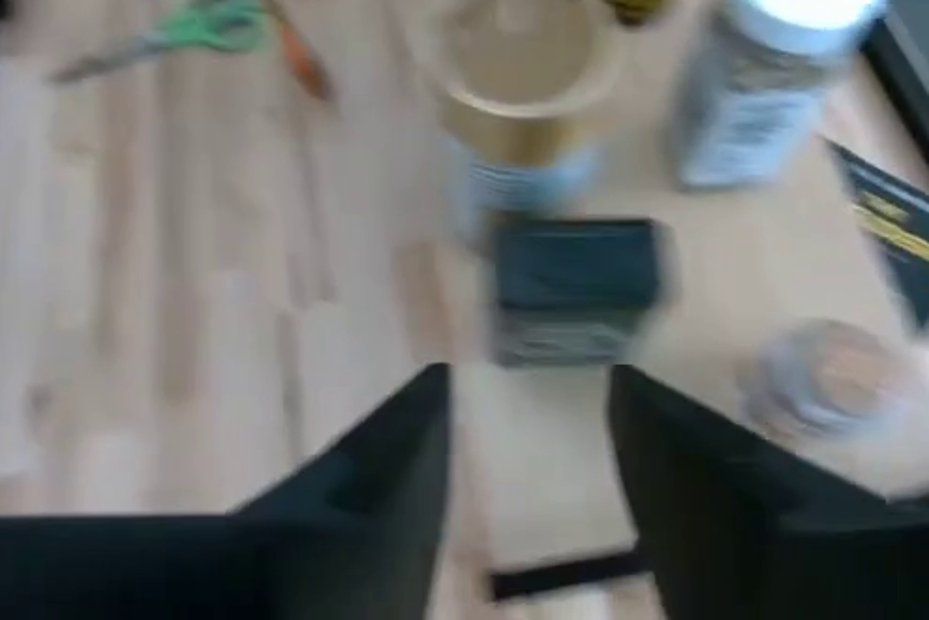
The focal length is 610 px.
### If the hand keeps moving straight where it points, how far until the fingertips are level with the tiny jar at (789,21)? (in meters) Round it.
0.11 meters.

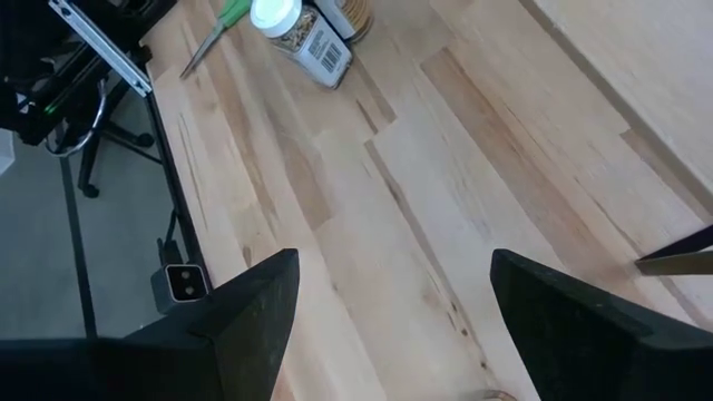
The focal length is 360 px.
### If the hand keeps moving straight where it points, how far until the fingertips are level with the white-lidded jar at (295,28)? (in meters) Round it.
0.24 meters.

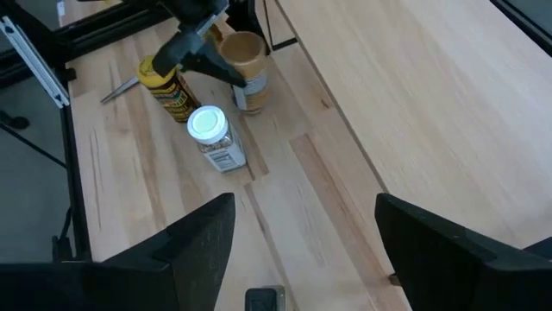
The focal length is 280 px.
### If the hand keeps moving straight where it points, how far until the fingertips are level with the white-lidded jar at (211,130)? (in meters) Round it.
0.21 meters.

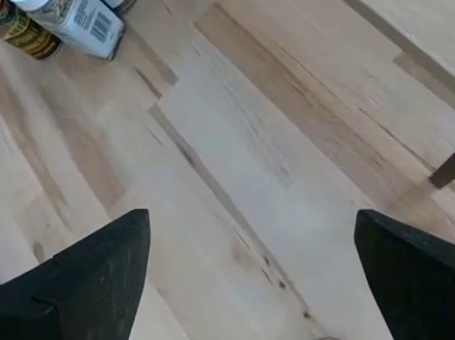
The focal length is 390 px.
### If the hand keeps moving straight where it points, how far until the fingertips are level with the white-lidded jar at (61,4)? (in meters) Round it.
0.25 meters.

